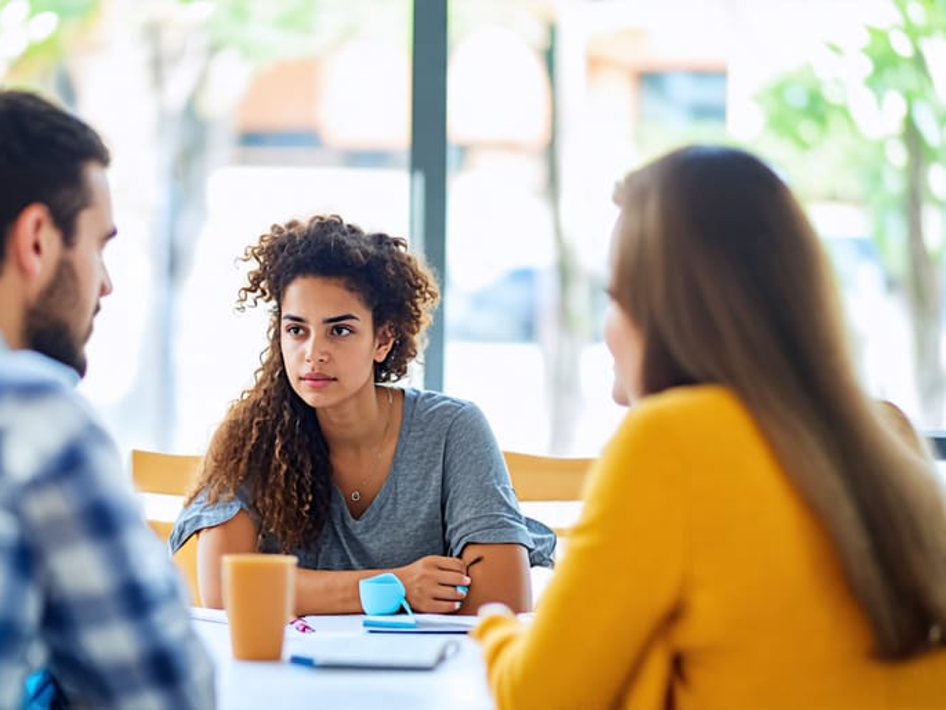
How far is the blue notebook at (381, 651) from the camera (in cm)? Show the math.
Opposite edges: (284, 648), (453, 652)
True size ≈ 15.0 cm
Apparent size = √((453 − 284)² + (652 − 648)²) = 169 px
Focal length ≈ 2610 px
Depth = focal length × true size / apparent size = 2610 × 15.0 / 169 = 231.7 cm
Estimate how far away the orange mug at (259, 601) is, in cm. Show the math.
Opposite edges: (259, 553), (259, 662)
True size ≈ 9.6 cm
Apparent size = 662 − 553 = 109 px
Depth = focal length × true size / apparent size = 2610 × 9.6 / 109 = 229.9 cm
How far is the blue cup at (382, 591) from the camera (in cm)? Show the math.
Opposite edges: (359, 594), (406, 594)
True size ≈ 4.7 cm
Apparent size = 406 − 359 = 47 px
Depth = focal length × true size / apparent size = 2610 × 4.7 / 47 = 261.0 cm
